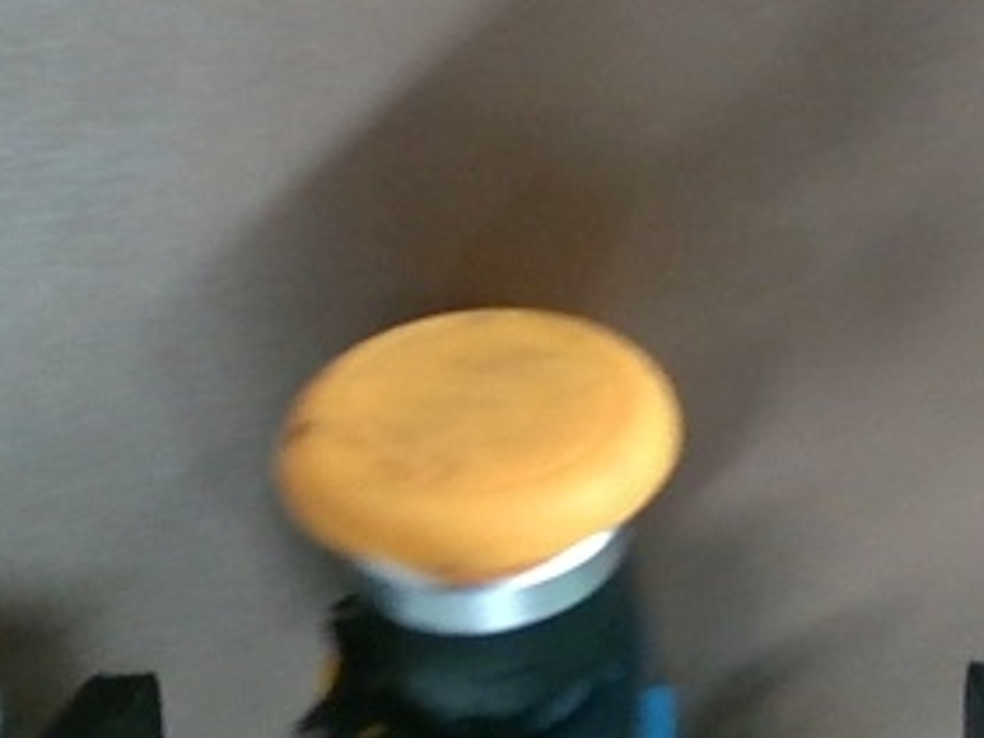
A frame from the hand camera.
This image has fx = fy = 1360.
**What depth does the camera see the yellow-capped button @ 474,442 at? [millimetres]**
129 millimetres.

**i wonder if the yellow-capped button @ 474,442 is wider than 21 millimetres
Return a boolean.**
True

